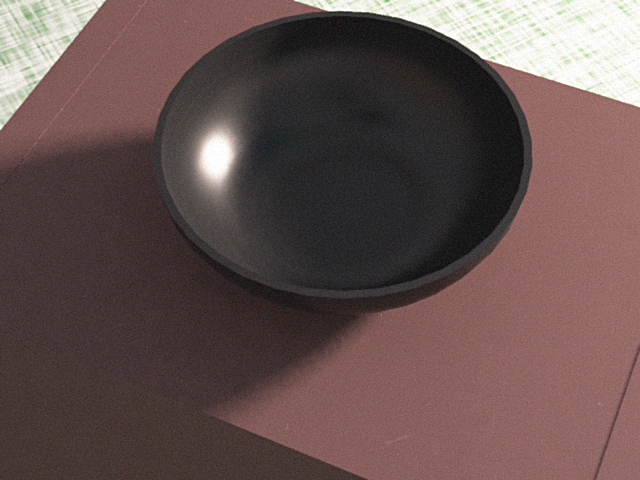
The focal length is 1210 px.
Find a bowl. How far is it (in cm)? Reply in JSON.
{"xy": [342, 161], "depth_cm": 48.6}
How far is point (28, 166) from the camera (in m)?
0.490
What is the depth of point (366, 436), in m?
0.417
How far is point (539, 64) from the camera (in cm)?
112.7
